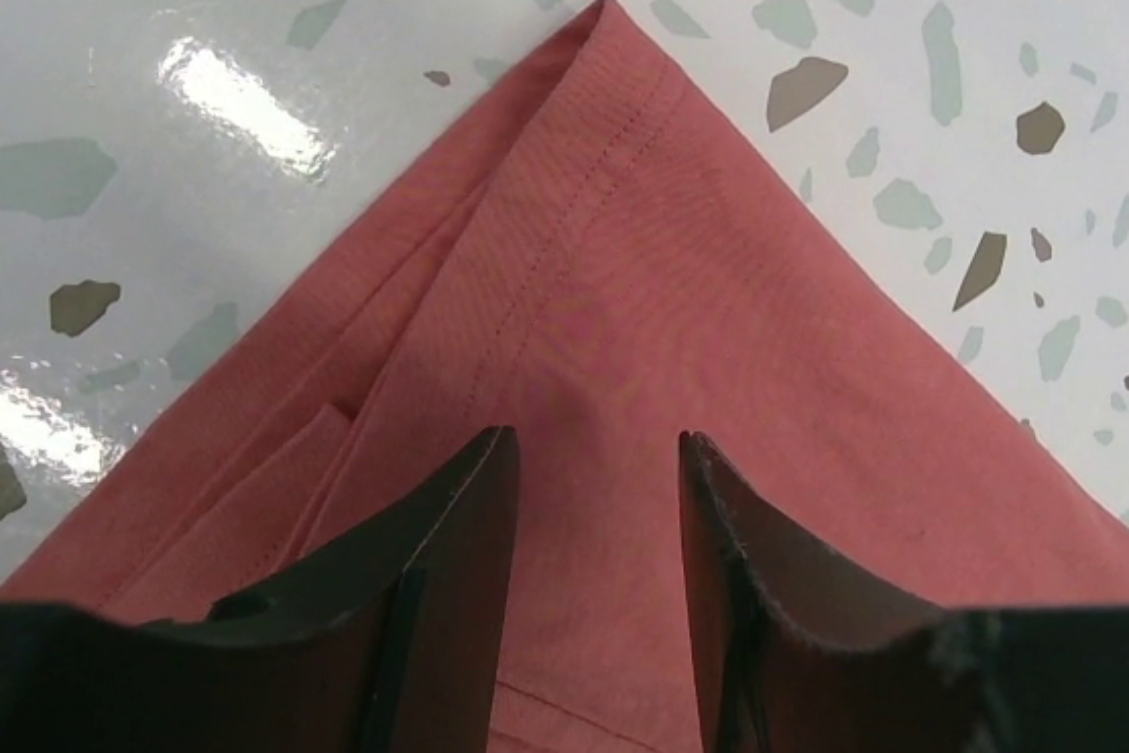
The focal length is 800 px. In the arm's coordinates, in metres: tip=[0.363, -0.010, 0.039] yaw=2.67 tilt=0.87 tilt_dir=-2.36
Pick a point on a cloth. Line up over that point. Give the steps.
Cloth: pixel (592, 275)
Going straight down, the gripper lands at: (564, 430)
Error right in the image ≈ 0.006 m
Error up in the image ≈ 0.033 m
Image right, in the arm's axes = (cos(yaw), sin(yaw)) = (cos(2.67), sin(2.67)) = (-0.891, 0.454)
Image up, in the arm's axes = (-sin(yaw), cos(yaw)) = (-0.454, -0.891)
Move = error right * image right + error up * image up = 0.006 * (-0.891, 0.454) + 0.033 * (-0.454, -0.891) = (-0.020, -0.027) m
Goal = tip + move = (0.363, -0.010) + (-0.020, -0.027) = (0.343, -0.037) m
Distance to move = sqrt((-0.020)^2 + (-0.027)^2) = 0.034 m
Already lined up (within 0.02 m)? 0.034 >= 0.02, so no
